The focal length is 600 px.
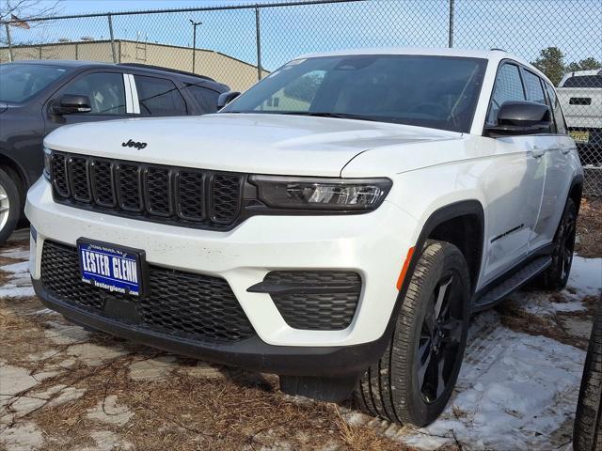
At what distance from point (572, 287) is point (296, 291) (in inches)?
148

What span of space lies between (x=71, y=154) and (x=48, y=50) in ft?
42.9

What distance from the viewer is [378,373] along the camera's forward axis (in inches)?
91.3

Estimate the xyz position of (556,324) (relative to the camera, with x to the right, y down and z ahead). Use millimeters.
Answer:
(1687, 656, 3975)

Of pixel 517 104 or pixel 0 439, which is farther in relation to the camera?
pixel 517 104

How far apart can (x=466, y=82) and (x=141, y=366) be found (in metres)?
2.25

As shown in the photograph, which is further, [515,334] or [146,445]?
[515,334]

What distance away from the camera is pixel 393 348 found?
227 cm

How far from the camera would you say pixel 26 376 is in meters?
2.90

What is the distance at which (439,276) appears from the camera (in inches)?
93.7

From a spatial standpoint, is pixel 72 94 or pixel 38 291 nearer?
pixel 38 291

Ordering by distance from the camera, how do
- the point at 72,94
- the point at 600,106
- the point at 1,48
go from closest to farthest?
the point at 72,94, the point at 600,106, the point at 1,48

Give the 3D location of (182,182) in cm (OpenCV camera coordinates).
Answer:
(-44, -16, 221)

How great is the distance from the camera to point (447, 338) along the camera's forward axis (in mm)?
2695

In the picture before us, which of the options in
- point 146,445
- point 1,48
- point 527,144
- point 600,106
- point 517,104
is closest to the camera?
point 146,445

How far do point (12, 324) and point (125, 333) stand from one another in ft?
5.19

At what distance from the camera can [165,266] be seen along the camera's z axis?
7.18ft

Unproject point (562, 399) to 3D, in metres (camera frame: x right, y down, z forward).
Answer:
(1.23, 0.82, 2.83)

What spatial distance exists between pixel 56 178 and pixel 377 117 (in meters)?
1.59

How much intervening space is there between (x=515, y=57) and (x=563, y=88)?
5.72 metres

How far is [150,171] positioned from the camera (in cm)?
229

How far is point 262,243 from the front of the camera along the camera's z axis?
2012 millimetres

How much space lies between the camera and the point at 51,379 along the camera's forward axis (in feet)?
9.41
